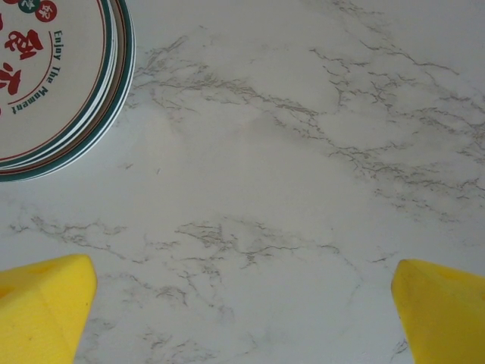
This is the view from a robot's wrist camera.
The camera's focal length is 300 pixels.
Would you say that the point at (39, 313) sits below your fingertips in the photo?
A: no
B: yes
B: yes
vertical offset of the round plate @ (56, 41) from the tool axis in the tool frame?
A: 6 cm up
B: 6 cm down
A: 6 cm up
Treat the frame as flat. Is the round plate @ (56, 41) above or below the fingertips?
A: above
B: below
A: above
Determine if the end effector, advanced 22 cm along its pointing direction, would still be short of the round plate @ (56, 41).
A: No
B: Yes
A: No
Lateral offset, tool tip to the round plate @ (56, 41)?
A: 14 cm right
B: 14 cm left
B: 14 cm left
